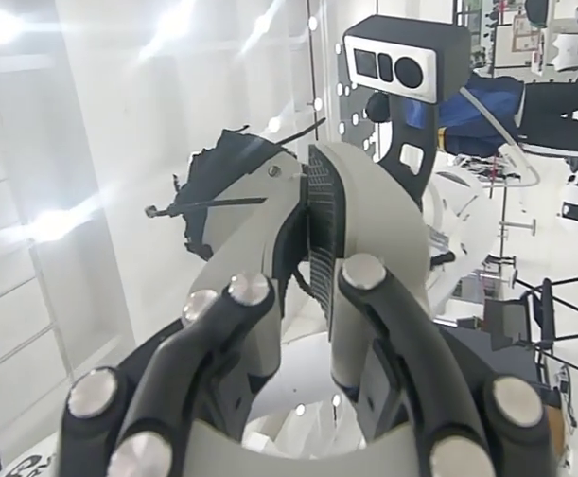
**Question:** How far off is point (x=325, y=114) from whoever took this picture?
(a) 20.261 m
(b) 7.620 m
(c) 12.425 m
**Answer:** b

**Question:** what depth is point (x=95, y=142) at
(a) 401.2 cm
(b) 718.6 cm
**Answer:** a

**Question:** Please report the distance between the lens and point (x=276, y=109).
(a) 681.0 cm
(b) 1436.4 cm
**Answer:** a

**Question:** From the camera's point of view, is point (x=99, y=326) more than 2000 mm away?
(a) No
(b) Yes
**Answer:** b

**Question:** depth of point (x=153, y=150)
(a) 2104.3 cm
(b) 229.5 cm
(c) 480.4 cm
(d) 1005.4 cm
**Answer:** c

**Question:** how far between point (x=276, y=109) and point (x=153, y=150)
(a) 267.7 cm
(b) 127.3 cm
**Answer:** a

